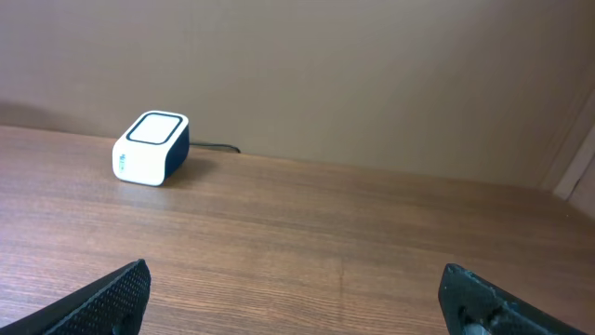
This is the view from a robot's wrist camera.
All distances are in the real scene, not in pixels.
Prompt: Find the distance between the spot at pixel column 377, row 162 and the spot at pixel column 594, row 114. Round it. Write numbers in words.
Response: Forty-two centimetres.

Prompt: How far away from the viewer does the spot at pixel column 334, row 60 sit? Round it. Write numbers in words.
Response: Fifty-six centimetres.

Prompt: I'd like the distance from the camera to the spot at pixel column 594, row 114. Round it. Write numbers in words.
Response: Fifty-eight centimetres.

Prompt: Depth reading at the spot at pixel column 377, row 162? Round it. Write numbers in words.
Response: Sixty-four centimetres.

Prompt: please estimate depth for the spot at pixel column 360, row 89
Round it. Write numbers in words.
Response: Fifty-eight centimetres.

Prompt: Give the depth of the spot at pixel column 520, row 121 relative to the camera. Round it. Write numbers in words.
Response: Fifty-nine centimetres.

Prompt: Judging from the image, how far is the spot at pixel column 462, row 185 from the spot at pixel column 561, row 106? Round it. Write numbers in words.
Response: Twenty-three centimetres.

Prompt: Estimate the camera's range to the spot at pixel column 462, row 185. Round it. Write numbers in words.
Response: Sixty-two centimetres.

